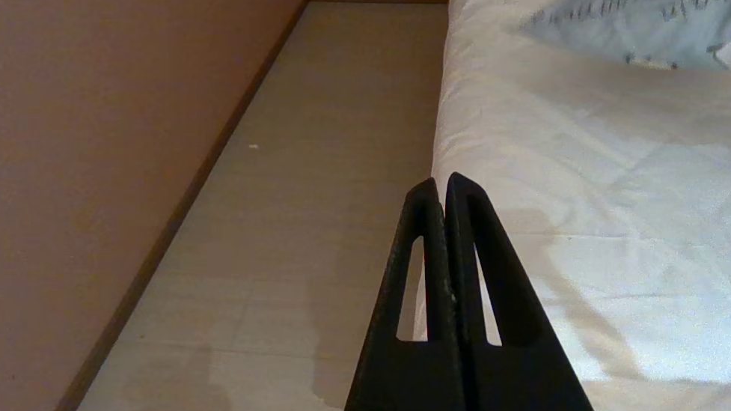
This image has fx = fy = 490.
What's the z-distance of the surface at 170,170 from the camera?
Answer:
Approximately 132.7 cm.
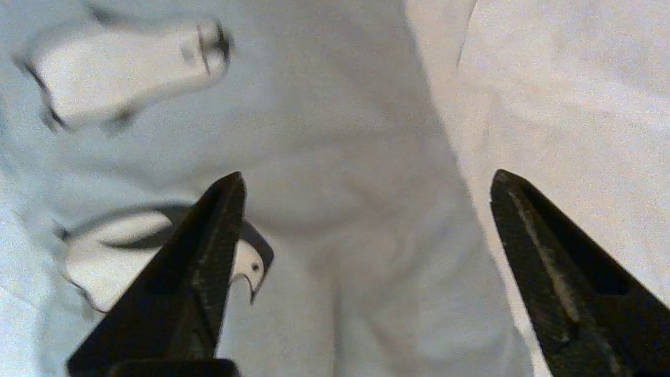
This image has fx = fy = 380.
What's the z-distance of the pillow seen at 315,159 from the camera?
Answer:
Approximately 20.9 cm.
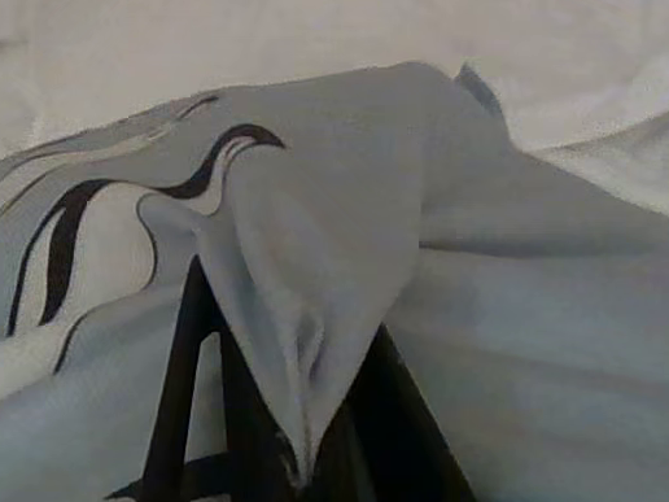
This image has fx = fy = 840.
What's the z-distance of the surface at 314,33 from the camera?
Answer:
Approximately 70.2 cm.
